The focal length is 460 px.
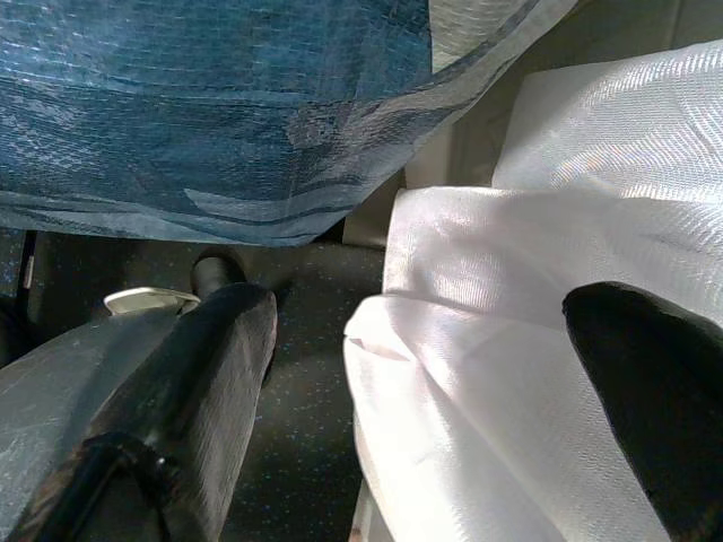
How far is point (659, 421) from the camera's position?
73mm

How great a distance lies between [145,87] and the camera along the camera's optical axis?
118 millimetres

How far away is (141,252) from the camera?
0.576 m

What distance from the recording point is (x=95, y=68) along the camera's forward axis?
0.111m

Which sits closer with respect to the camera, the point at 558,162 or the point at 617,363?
the point at 617,363

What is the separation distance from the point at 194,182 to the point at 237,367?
126 millimetres

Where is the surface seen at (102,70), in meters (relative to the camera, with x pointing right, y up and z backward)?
(-0.063, 0.047, -0.111)

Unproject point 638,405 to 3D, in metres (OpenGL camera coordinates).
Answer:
(0.048, -0.024, -0.079)

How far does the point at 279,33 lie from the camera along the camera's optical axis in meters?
0.106

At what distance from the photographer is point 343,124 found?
0.153 metres

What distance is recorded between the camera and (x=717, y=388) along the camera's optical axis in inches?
2.44

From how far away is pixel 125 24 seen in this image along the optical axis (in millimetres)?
100

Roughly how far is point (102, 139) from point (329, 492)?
0.636 metres

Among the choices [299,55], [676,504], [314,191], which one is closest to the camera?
[676,504]

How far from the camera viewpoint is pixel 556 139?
22.4cm

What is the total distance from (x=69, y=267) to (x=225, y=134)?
0.530m

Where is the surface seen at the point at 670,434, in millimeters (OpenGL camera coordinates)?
(48, -26, -71)

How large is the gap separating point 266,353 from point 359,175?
0.461 ft

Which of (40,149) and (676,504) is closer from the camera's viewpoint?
(676,504)

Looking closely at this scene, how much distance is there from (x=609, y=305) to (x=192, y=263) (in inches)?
22.30

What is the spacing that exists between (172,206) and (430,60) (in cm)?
14.4

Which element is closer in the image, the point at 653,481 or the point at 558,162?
the point at 653,481

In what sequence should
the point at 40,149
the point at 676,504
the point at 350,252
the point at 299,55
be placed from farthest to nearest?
the point at 350,252, the point at 40,149, the point at 299,55, the point at 676,504
